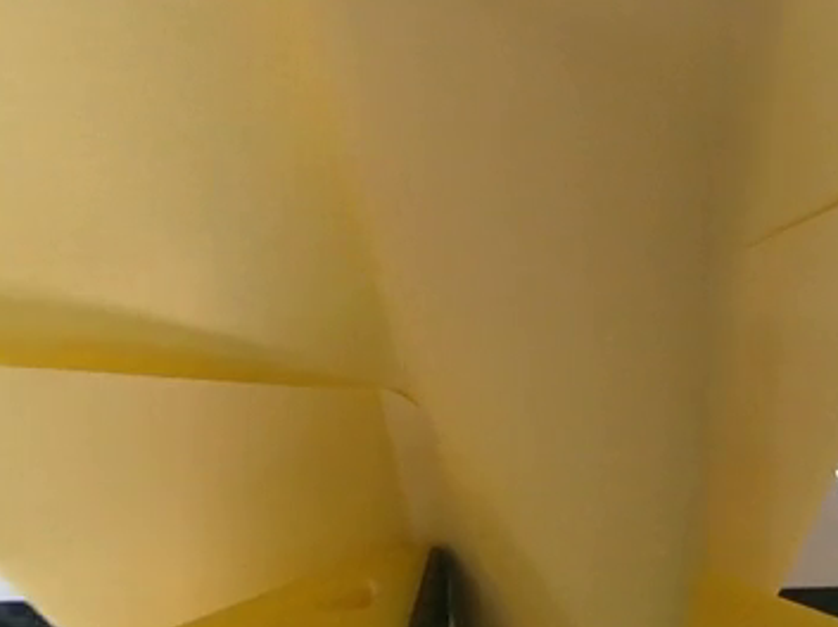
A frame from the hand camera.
Gripper-to-paper at column 186, row 141 alignment offset, please. Answer: left: 2.7 cm, up: 4.5 cm
The paper at column 186, row 141: how far in front of the fingers, along the direction the hand points? Answer: 0.7 cm
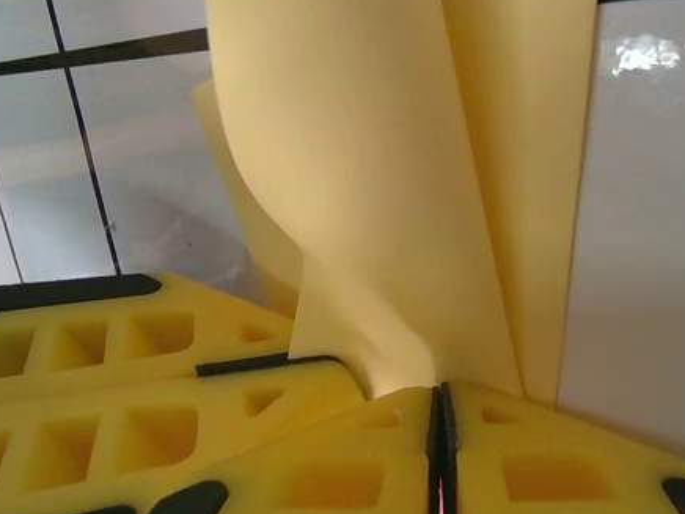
Gripper-to-yellow paper at column 330, row 54 alignment offset, please. Answer: left: 1.4 cm, up: 5.4 cm
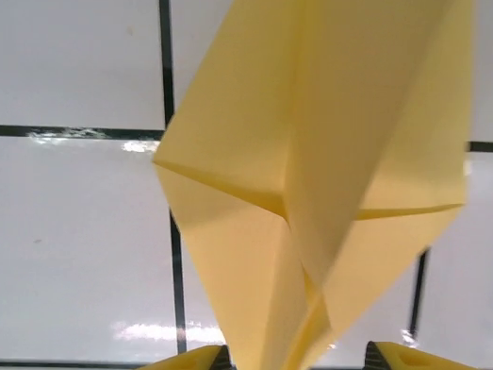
Gripper-to-yellow paper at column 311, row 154 alignment offset, please. Answer: right: 0.6 cm, up: 3.6 cm
